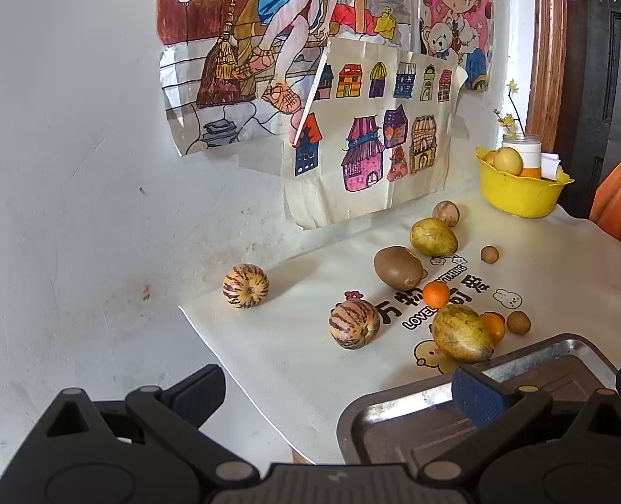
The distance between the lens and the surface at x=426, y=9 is 45.9 centimetres.
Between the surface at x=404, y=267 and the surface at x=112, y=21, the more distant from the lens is the surface at x=404, y=267.
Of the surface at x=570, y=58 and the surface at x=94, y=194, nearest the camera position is the surface at x=94, y=194.
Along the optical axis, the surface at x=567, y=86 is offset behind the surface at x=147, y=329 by 23.9 centimetres.
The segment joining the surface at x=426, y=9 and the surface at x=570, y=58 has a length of 48.9 centimetres.
